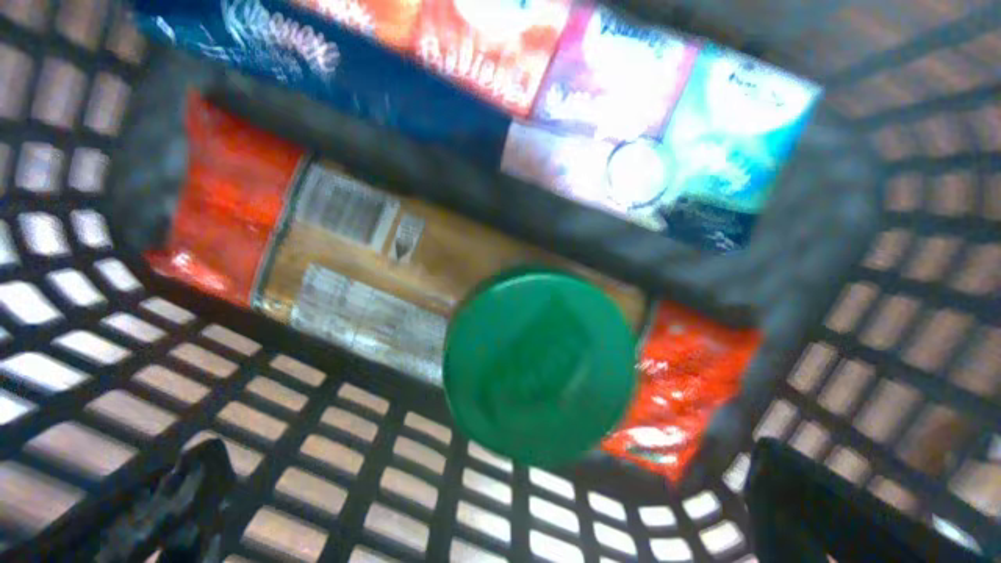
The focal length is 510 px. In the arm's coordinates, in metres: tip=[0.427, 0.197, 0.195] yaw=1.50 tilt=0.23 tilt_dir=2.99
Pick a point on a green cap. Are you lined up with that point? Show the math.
Green cap: pixel (540, 344)
Where the gripper would land: (492, 346)
Gap right in the picture ≈ 0.015 m
Gap up in the picture ≈ 0.001 m
Picture right, in the arm's axes = (cos(yaw), sin(yaw)) = (cos(1.50), sin(1.50)) = (0.071, 0.997)
Picture up, in the arm's axes = (-sin(yaw), cos(yaw)) = (-0.997, 0.071)
Move = gap right * picture right + gap up * picture up = 0.015 * (0.071, 0.997) + 0.001 * (-0.997, 0.071) = (0.000, 0.015) m
New position = tip + move = (0.427, 0.197) + (0.000, 0.015) = (0.427, 0.212) m
Length of the move = sqrt(0.000^2 + 0.015^2) = 0.015 m
Lined up (within 0.02 m)? 0.015 < 0.02, so yes
